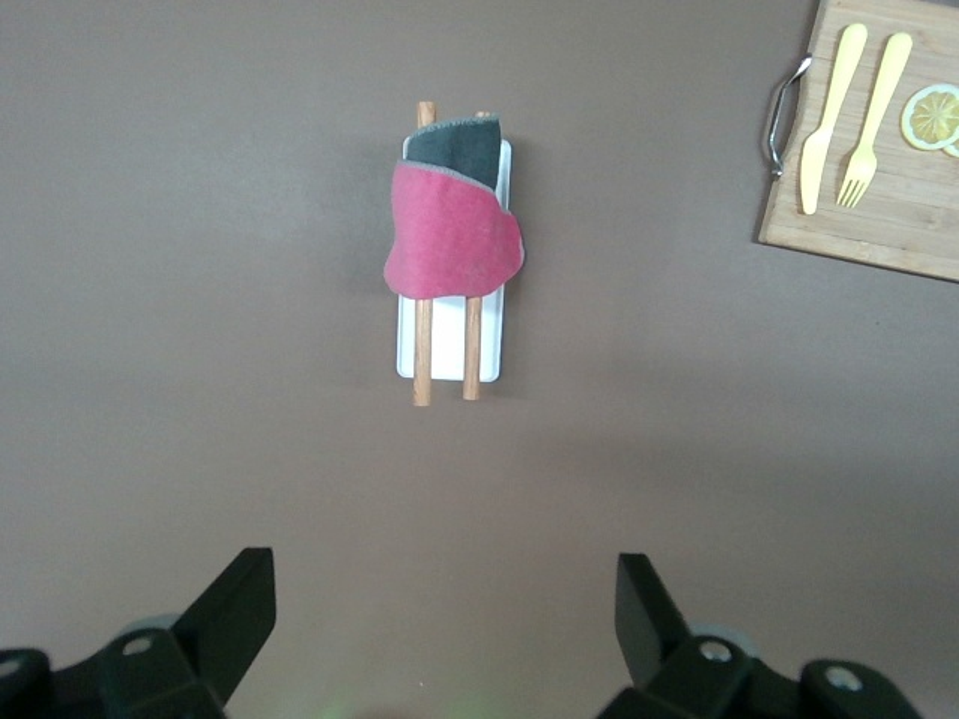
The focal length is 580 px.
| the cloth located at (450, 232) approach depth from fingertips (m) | 0.306 |
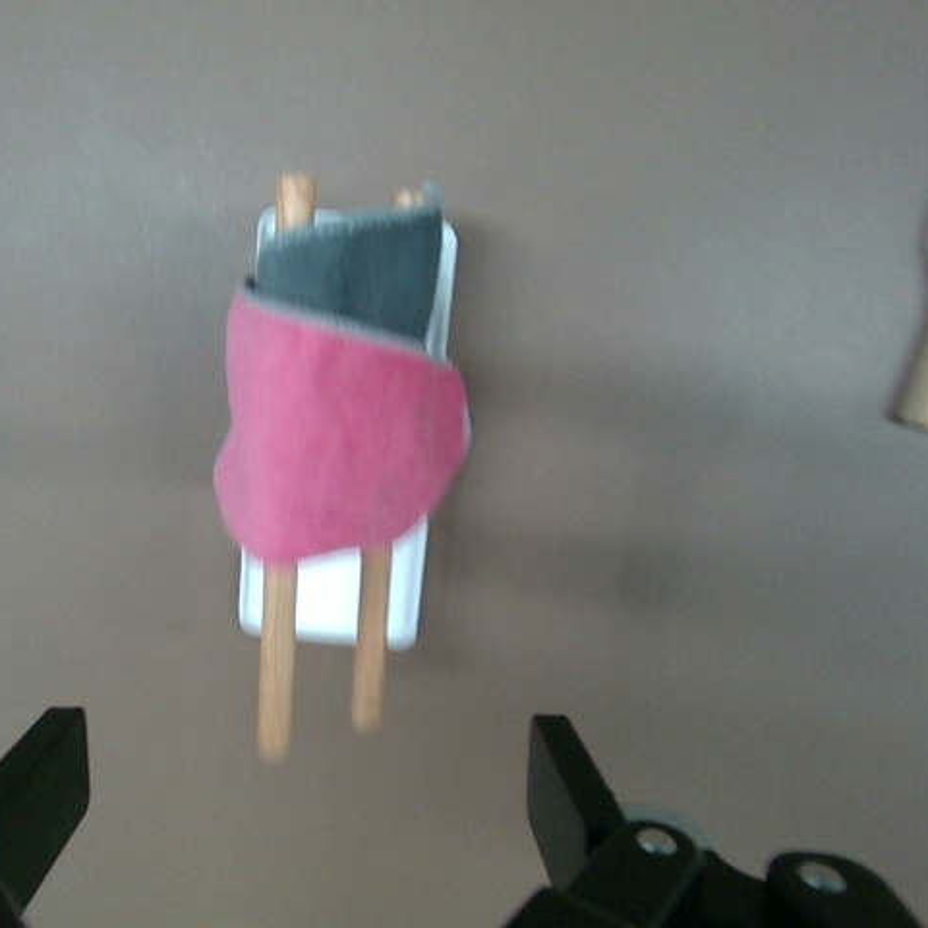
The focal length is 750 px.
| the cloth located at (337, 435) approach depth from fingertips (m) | 0.136 |
